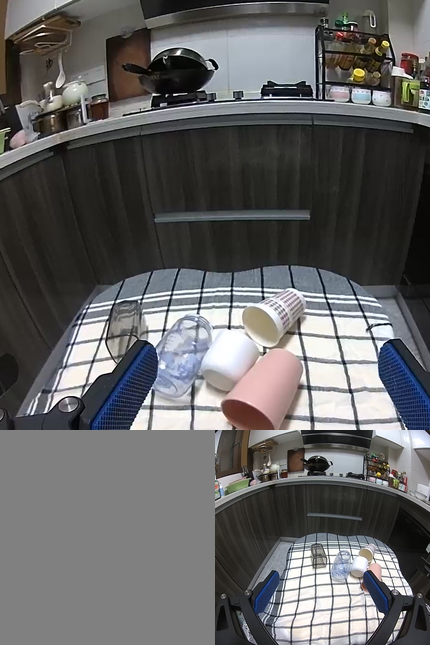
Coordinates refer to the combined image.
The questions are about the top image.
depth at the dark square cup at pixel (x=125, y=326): 42.2 cm
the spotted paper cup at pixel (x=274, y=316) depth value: 40.4 cm
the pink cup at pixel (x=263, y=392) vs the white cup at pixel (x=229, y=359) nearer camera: the pink cup
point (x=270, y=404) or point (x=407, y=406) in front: point (x=407, y=406)
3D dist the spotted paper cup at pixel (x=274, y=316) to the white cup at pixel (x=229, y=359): 10.0 cm
